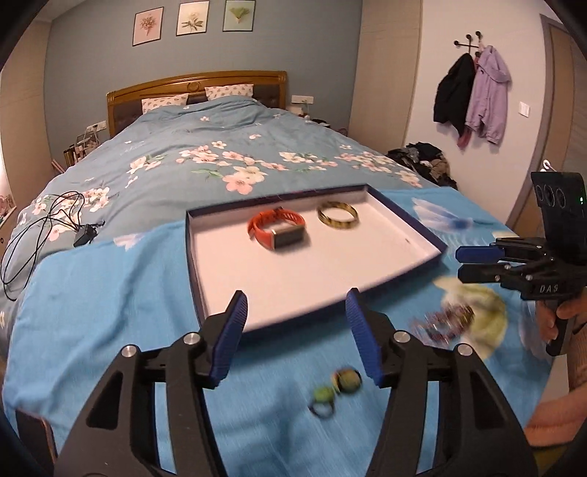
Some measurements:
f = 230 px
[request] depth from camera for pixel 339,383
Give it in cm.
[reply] roughly 14.2 cm
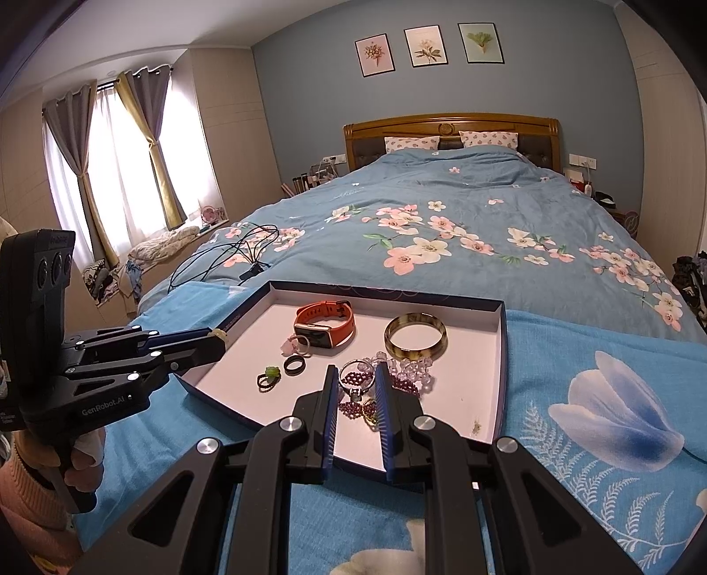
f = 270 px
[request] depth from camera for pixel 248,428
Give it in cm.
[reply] roughly 20.4 cm
